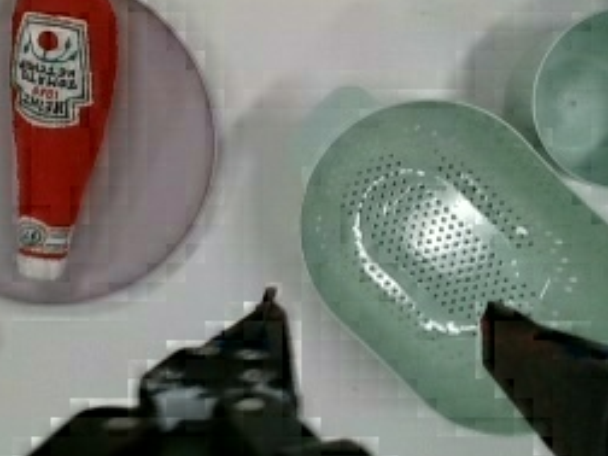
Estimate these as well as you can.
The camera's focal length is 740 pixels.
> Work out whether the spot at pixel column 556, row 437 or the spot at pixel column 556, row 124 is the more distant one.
spot at pixel column 556, row 124
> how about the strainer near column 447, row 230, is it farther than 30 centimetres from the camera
yes
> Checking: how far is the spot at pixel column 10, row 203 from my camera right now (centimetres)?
53.6
